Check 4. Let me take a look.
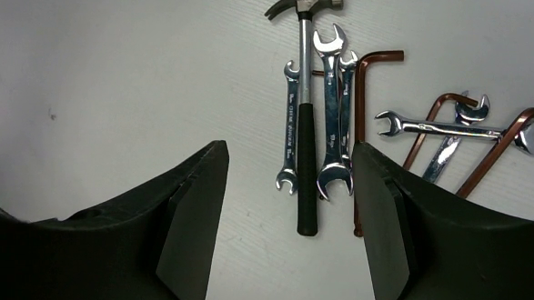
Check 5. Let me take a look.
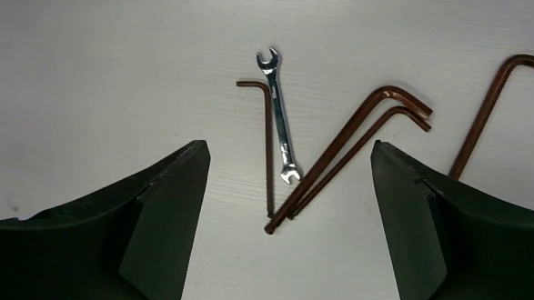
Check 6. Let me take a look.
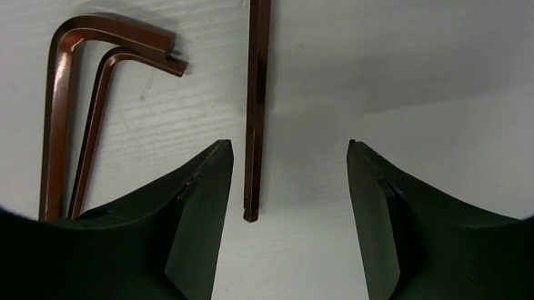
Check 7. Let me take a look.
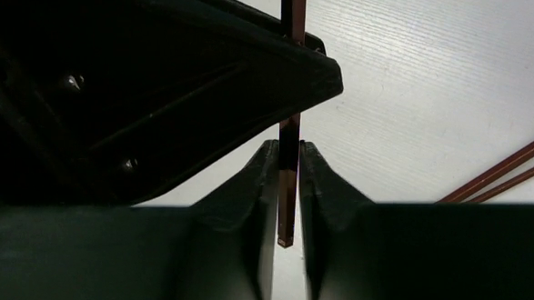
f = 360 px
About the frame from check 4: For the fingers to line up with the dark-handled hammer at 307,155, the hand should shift 1.9 centimetres right.
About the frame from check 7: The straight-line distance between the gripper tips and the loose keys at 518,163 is 23.0 centimetres.
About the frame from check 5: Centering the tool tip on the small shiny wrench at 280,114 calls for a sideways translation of 0.7 centimetres left.
